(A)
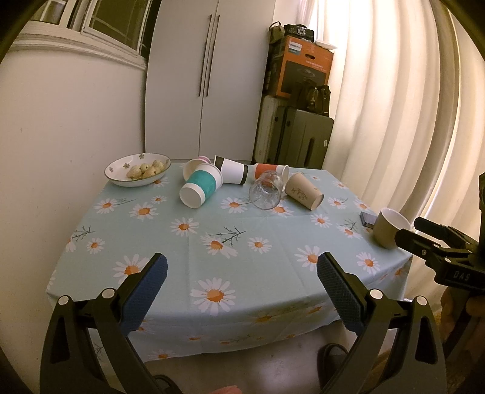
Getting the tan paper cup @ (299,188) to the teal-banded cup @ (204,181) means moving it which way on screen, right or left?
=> Left.
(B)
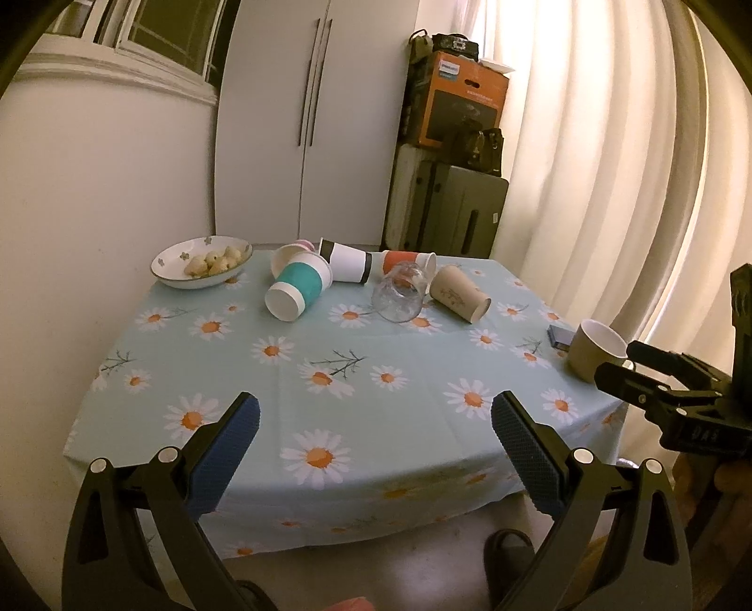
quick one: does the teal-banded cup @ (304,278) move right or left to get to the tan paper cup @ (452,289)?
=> Right.
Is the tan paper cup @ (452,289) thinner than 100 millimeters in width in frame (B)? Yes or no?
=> Yes.
